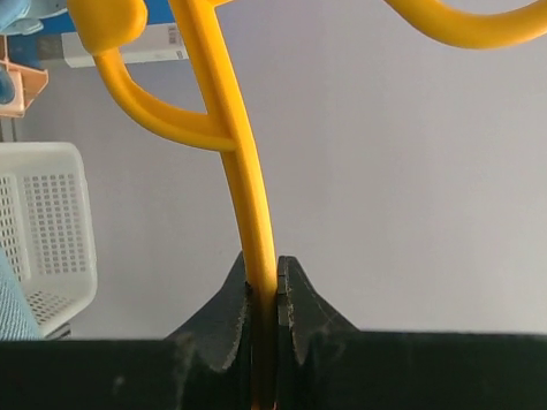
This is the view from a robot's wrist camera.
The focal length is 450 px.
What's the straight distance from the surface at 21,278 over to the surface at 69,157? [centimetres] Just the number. 21.4
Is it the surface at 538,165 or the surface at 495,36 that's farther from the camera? surface at 538,165
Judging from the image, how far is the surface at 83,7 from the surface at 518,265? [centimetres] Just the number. 77.0
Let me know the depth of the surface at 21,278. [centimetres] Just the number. 73.5
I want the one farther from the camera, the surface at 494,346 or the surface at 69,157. surface at 69,157
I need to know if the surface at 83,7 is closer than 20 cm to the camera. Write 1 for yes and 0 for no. 1
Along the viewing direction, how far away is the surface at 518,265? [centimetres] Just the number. 71.3
